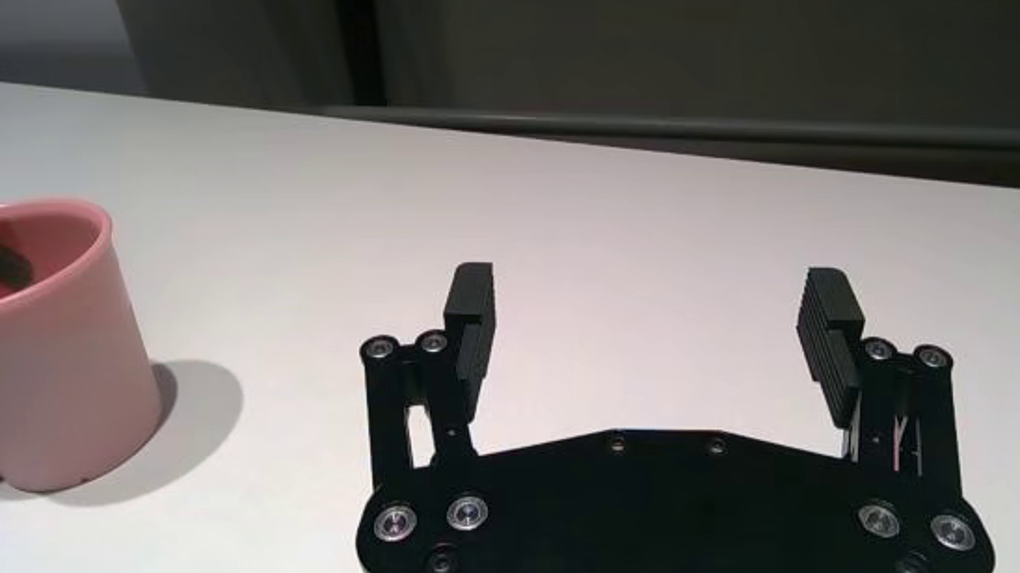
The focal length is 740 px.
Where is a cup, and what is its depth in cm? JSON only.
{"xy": [58, 345], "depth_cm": 22.7}
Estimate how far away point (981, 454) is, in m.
0.265
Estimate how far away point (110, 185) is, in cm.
43.3
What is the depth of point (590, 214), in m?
0.405
